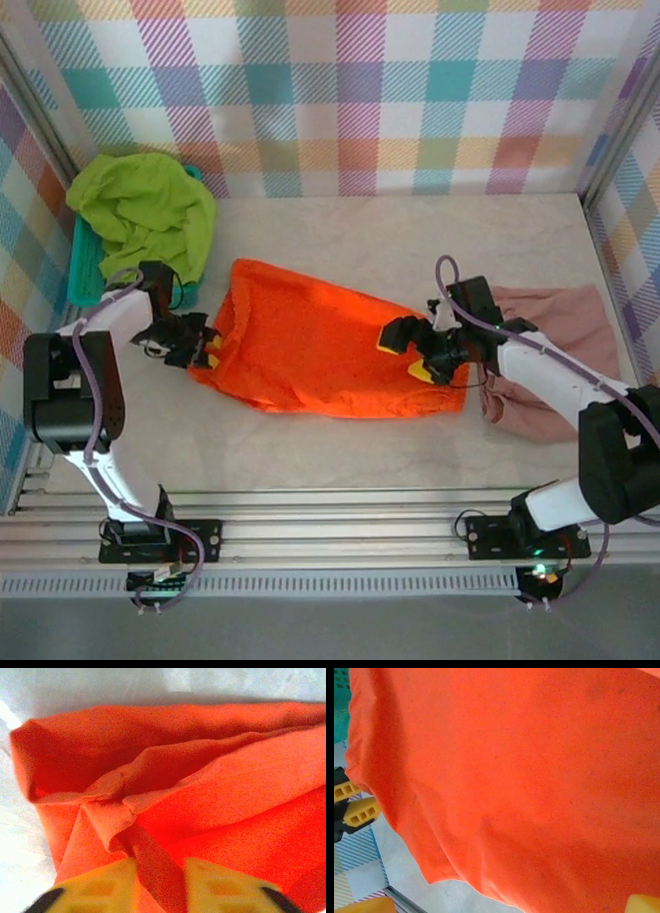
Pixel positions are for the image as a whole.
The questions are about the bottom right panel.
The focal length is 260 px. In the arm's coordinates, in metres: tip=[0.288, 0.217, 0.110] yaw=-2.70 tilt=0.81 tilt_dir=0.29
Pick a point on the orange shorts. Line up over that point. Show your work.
Orange shorts: pixel (549, 772)
Spot straight below the gripper: (619, 835)
Gap right in the image ≈ -0.053 m
Gap up in the image ≈ 0.031 m
Image right, in the arm's axes = (cos(yaw), sin(yaw)) = (cos(-2.70), sin(-2.70)) = (-0.904, -0.427)
Image up, in the arm's axes = (-sin(yaw), cos(yaw)) = (0.427, -0.904)
Move = gap right · image right + gap up · image up = -0.053 · (-0.904, -0.427) + 0.031 · (0.427, -0.904) = (0.061, -0.005) m
New position = tip + move = (0.288, 0.217) + (0.061, -0.005) = (0.349, 0.212) m
Distance to move = √(0.061² + (-0.005)²) = 0.061 m
Lined up already (within 0.02 m)? 0.061 ≥ 0.02, so no
